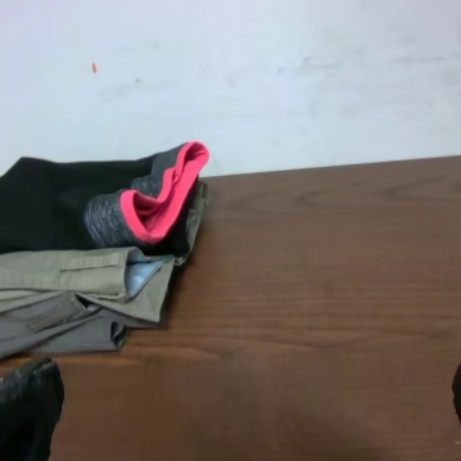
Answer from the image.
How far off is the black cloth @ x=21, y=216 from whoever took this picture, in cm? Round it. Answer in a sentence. The camera is separated from the black cloth by 39 cm.
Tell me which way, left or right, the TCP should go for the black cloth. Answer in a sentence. Relative to my fingers, the black cloth is on my left.
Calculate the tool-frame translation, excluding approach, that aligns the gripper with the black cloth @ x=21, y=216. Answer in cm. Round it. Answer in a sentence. The alignment correction needed for the black cloth @ x=21, y=216 in the gripper's own frame is 23 cm to the left and 9 cm down.
